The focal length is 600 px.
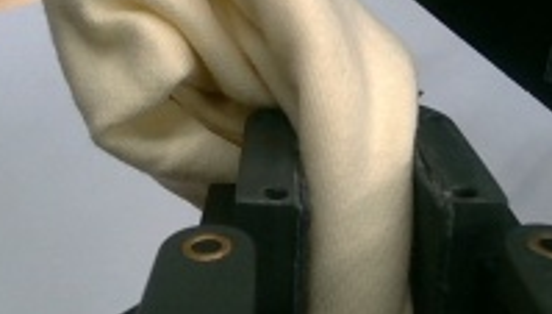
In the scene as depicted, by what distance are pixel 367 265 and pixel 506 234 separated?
0.064 feet

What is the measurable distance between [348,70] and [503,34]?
112.5 cm

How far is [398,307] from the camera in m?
0.087

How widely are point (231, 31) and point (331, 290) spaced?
4.1 cm

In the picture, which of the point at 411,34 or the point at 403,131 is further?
the point at 411,34

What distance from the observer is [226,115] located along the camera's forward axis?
4.00 inches

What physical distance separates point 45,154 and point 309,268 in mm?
301

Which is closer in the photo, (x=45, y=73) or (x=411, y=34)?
(x=45, y=73)

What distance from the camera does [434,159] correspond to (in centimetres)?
8.6

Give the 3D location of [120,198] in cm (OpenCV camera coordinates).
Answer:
(-8.9, 2.3, 34.9)

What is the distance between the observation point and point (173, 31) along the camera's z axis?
9.1cm

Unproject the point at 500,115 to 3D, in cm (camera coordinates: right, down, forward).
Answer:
(20.0, -3.8, 53.3)

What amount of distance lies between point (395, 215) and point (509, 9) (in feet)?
3.659

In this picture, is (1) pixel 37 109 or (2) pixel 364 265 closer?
(2) pixel 364 265

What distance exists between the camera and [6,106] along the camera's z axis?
14.26 inches

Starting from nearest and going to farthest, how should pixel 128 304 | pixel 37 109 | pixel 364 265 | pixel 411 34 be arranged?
pixel 364 265, pixel 128 304, pixel 37 109, pixel 411 34

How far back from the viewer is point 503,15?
109.6 cm

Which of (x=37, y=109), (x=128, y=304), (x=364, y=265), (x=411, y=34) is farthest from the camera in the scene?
(x=411, y=34)

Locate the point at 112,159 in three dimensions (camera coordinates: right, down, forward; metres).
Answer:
(-0.098, 0.001, 0.363)

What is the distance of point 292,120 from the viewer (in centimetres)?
9.4

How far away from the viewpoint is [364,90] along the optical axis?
8.9 centimetres

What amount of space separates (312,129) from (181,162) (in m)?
0.027

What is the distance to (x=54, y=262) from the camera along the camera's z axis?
312mm
